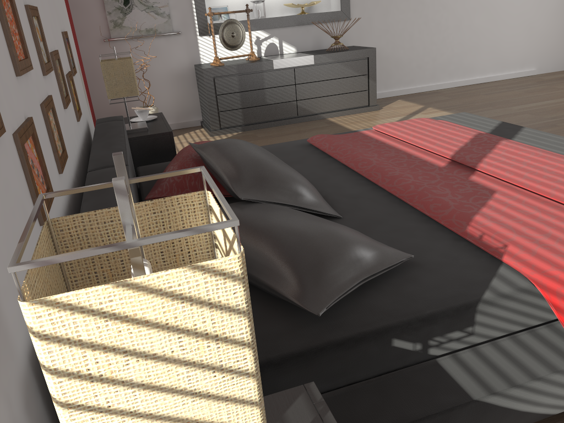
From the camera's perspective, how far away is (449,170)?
208 centimetres

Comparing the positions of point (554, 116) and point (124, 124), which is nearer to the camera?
point (124, 124)

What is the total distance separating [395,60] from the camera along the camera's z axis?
17.9 ft

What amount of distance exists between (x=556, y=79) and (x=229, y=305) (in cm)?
640

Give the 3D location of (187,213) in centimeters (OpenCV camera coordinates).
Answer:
(-11, 0, 57)

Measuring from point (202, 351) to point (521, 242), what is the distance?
4.13ft

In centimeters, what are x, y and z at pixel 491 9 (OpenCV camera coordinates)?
(239, -231, 560)

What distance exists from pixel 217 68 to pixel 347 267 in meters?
3.45

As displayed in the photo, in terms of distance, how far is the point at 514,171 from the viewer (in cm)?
193

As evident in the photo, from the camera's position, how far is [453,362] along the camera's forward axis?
1212 millimetres

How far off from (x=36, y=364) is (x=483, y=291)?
3.41 feet

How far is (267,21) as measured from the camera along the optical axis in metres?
4.86

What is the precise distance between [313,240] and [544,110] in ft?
12.7

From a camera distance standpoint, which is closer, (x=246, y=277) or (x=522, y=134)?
(x=246, y=277)

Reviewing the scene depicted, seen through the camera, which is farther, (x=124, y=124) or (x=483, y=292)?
(x=124, y=124)

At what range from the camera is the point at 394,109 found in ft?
16.2

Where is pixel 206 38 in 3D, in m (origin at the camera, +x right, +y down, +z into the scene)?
(-0.73, -1.69, 4.76)

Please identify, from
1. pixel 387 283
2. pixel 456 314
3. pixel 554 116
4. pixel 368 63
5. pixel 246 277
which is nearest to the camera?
pixel 246 277

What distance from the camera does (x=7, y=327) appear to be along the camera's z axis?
71 centimetres

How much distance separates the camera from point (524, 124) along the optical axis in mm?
3959

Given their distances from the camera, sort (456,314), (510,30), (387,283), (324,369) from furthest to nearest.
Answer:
1. (510,30)
2. (387,283)
3. (456,314)
4. (324,369)

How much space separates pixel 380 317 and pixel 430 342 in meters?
0.14

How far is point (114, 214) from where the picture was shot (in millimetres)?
549
